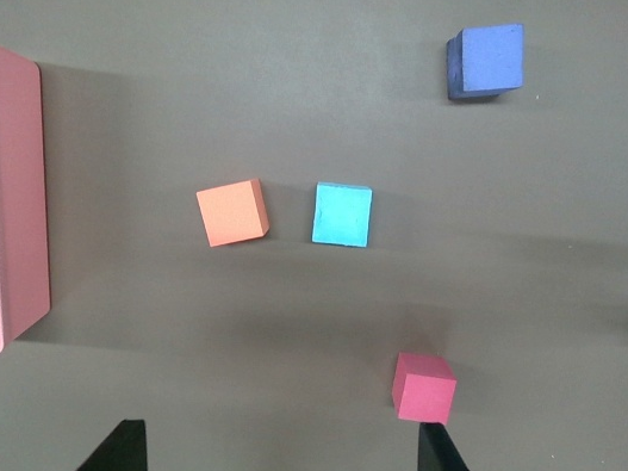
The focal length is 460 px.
Query: At what distance from the camera does the spot at pixel x=153, y=268 appear? (in cm) Number only.
Result: 56.8
Query: What distance separates the spot at pixel x=279, y=411 from the camera? (in cm) Number only.
Result: 59.9
Query: Out of the spot at pixel x=520, y=67 and the spot at pixel x=549, y=441, which is closer in?
Result: spot at pixel x=520, y=67
Query: Need depth of the spot at pixel x=111, y=25 from the camera. (in cm) Number only.
Result: 51.9
